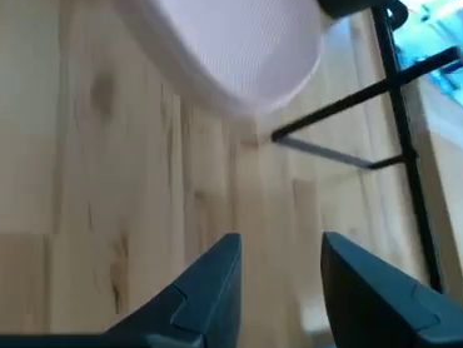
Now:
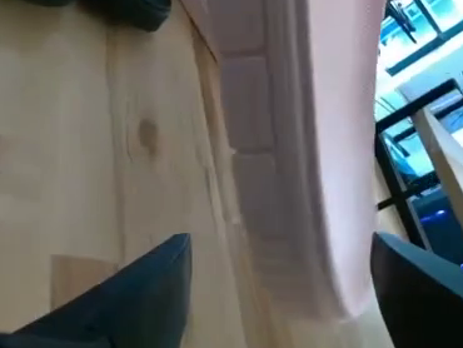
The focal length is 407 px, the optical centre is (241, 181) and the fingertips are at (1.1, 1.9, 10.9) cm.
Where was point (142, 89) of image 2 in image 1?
[100, 42]
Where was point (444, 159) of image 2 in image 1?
[429, 140]
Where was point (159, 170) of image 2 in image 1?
[112, 133]
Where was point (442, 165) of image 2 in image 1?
[423, 148]
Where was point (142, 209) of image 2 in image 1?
[85, 178]
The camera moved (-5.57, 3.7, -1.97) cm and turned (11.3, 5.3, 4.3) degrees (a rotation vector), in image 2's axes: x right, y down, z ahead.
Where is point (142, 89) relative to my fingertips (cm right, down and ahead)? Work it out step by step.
Match in image 1: (100, 42)
Lens distortion: small
With the camera's turn undone = (100, 42) rotated by (-11.3, -5.3, -4.3) degrees = (56, 136)
Shift in x = 56 − 142 = -86 px
Pixels from centre = 56 − 241 = -185 px
Depth = (focal length × move right − pixels from centre × move ahead) / shift = (407 × (-5.57) − (-185) × (-1.97)) / (-86) = (-2266.99 − 364.45) / (-86) = -2631.44 / (-86) = 30.6 cm
Right of the camera = (x − centre x) × depth / focal length = (142 − 241) × 30.6 / 407 = -7.4 cm
Down from the camera = (y − centre y) × depth / focal length = (89 − 181) × 30.6 / 407 = -6.9 cm
Offset = (right, down, depth) − fingertips = (-7.4, -6.9, 30.6) − (1.1, 1.9, 10.9) = (-8.5, -8.8, 19.7) cm
Between the fingers? no
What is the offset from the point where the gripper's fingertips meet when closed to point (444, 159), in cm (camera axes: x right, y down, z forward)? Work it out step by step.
Match in image 1: (429, 140)
Lens distortion: small
With the camera's turn undone = (429, 140) rotated by (-11.3, -5.3, -4.3) degrees = (384, 208)
Shift in x = 384 − 444 = -60 px
Pixels from centre = 384 − 241 = 143 px
Depth = (focal length × move right − pixels from centre × move ahead) / shift = (407 × (-5.57) − 143 × (-1.97)) / (-60) = (-2266.99 − (-281.71)) / (-60) = -1985.28 / (-60) = 33.1 cm
Right of the camera = (x − centre x) × depth / focal length = (444 − 241) × 33.1 / 407 = 16.5 cm
Down from the camera = (y − centre y) × depth / focal length = (159 − 181) × 33.1 / 407 = -1.8 cm
Offset = (right, down, depth) − fingertips = (16.5, -1.8, 33.1) − (1.1, 1.9, 10.9) = (15.4, -3.7, 22.2) cm
Between the fingers? no
